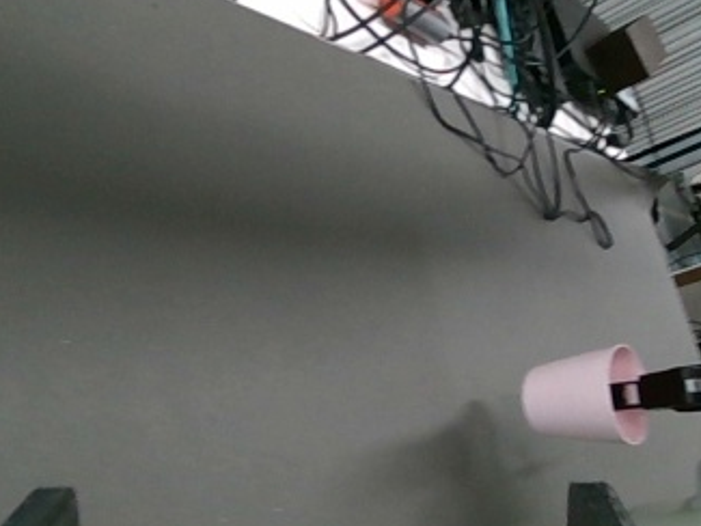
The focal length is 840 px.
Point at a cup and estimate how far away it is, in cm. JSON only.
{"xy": [585, 393], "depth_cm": 64.2}
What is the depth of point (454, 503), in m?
0.638
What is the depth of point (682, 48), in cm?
244.4
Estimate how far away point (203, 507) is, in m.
0.453
